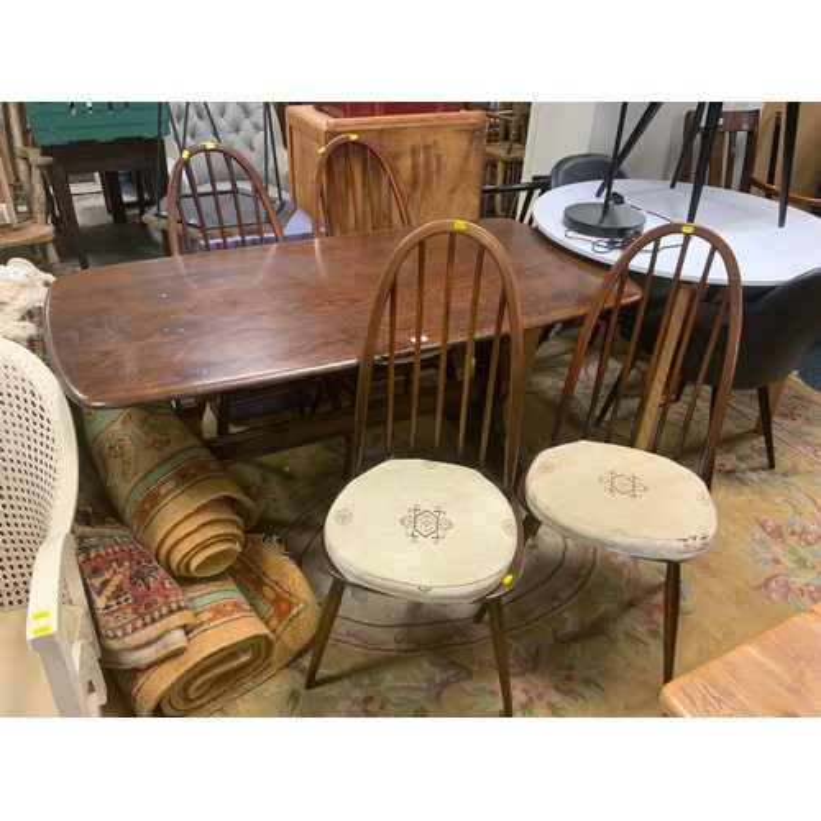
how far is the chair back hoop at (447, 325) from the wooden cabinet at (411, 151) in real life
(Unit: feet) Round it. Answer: 4
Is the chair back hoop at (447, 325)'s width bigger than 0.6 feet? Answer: yes
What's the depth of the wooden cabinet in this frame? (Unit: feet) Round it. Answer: 9
